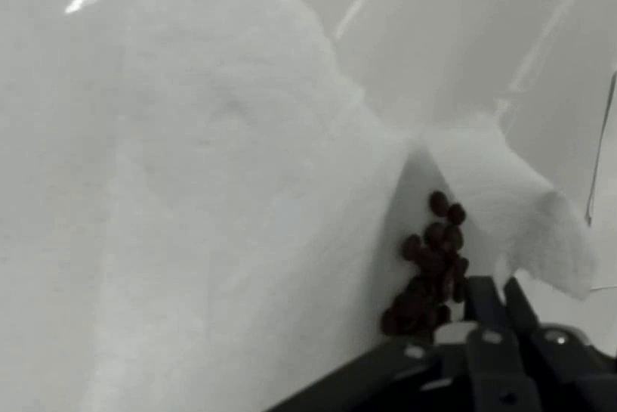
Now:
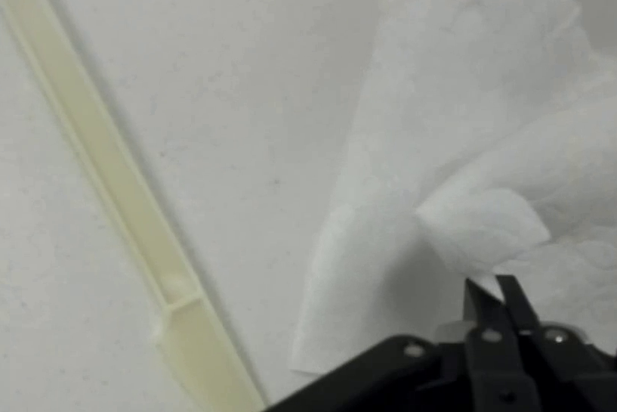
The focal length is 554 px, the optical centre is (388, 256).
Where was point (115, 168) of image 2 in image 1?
out of view
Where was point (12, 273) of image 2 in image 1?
out of view
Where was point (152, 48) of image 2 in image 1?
out of view
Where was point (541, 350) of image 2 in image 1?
on the gripper
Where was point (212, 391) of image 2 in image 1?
out of view
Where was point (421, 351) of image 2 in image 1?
on the gripper
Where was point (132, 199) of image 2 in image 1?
out of view
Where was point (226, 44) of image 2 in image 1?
out of view
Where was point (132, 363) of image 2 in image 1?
out of view
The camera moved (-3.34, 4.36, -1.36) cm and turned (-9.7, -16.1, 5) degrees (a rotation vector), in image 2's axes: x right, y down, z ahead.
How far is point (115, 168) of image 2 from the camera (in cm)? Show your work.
Same point in image 1: out of view, so can't triangulate
Estimated depth ≈ 13.8 cm
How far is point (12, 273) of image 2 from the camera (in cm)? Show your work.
Same point in image 1: out of view, so can't triangulate
Estimated depth ≈ 13.3 cm
